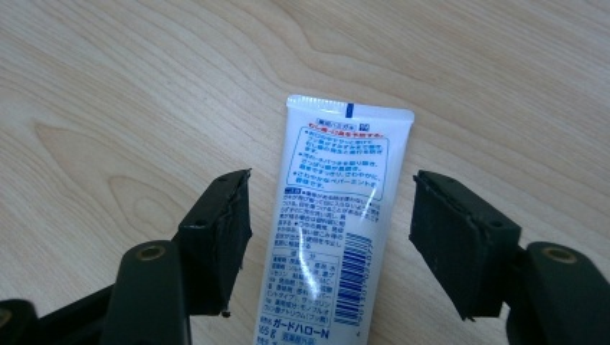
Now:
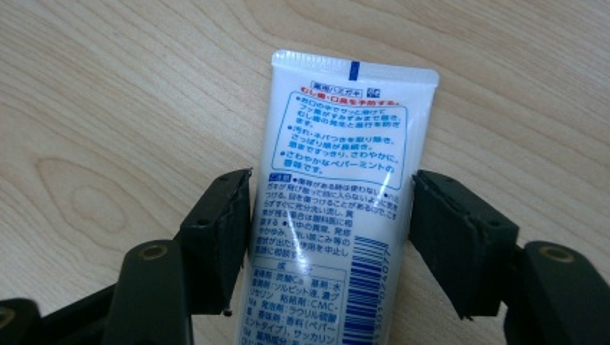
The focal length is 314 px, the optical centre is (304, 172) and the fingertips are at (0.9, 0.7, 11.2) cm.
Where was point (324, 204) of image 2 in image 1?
[325, 210]
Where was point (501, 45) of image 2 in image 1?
[464, 89]
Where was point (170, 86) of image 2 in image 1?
[209, 122]
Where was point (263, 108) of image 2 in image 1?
[280, 138]
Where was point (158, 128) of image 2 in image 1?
[200, 154]
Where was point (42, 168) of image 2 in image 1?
[113, 184]
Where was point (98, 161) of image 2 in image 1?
[154, 179]
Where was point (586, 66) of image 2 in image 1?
[531, 106]
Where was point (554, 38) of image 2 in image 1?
[506, 84]
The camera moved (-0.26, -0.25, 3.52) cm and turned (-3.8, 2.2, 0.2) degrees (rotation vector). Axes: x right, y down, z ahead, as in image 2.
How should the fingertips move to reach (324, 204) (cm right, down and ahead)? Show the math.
Same point in image 1: (325, 210)
Lens distortion: small
With the camera's turn undone = (325, 210) rotated by (3.8, -2.2, -0.2) degrees = (313, 189)
Shift in y = 189 − 204 = -15 px
Pixels from centre = 189 − 172 = 17 px
Depth = (focal length × move down − pixels from centre × move ahead) ÷ shift = (314 × (-0.25) − 17 × 3.52) ÷ (-15) = (-78.5 − 59.84) ÷ (-15) = -138.34 ÷ (-15) = 9.2 cm
Right of the camera = (x − centre x) × depth ÷ focal length = (324 − 304) × 9.2 ÷ 314 = 0.6 cm
Down from the camera = (y − centre y) × depth ÷ focal length = (204 − 172) × 9.2 ÷ 314 = 0.9 cm
Offset = (right, down, depth) − fingertips = (0.6, 0.9, 9.2) − (0.9, 0.7, 11.2) = (-0.3, 0.2, -2.0) cm
If I closed now, would that point be between the fingertips? yes
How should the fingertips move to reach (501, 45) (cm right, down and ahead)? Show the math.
Same point in image 1: (464, 89)
Lens distortion: small
With the camera's turn undone = (464, 89) rotated by (3.8, -2.2, -0.2) degrees = (452, 68)
Shift in x = 452 − 501 = -49 px
Pixels from centre = 452 − 304 = 148 px
Depth = (focal length × move right − pixels from centre × move ahead) ÷ shift = (314 × (-0.26) − 148 × 3.52) ÷ (-49) = (-81.64 − 520.96) ÷ (-49) = -602.6 ÷ (-49) = 12.3 cm
Right of the camera = (x − centre x) × depth ÷ focal length = (501 − 304) × 12.3 ÷ 314 = 7.7 cm
Down from the camera = (y − centre y) × depth ÷ focal length = (45 − 172) × 12.3 ÷ 314 = -5.0 cm
Offset = (right, down, depth) − fingertips = (7.7, -5.0, 12.3) − (0.9, 0.7, 11.2) = (6.8, -5.7, 1.1) cm
If I closed now, would that point be between the fingertips? no
